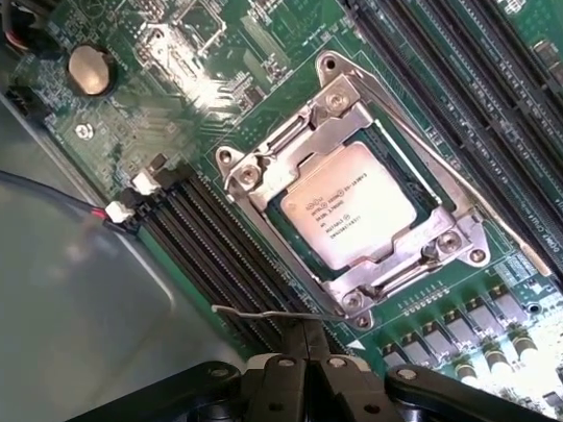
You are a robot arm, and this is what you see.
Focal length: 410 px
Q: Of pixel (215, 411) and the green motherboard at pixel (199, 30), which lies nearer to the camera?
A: The nearer one is pixel (215, 411).
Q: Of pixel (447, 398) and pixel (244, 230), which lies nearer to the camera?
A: The nearer one is pixel (447, 398).
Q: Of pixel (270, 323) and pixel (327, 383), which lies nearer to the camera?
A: The nearer one is pixel (327, 383).
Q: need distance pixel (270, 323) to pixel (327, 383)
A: 9.7 centimetres or so.
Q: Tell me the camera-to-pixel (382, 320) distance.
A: I'd estimate 18.3 centimetres.
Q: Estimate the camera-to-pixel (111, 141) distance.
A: Approximately 18.9 centimetres.
